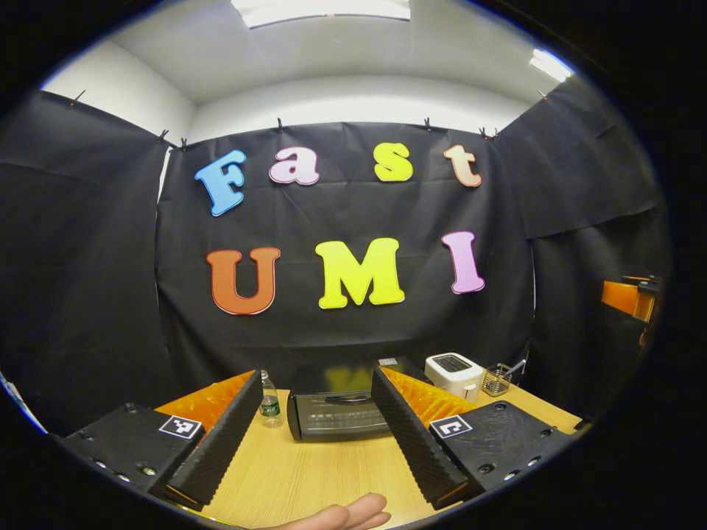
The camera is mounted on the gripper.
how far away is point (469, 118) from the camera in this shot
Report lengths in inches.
40.3 inches

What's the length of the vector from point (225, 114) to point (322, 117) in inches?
31.1 inches

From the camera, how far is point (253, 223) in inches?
34.6 inches

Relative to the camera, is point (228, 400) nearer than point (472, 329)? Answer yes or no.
yes

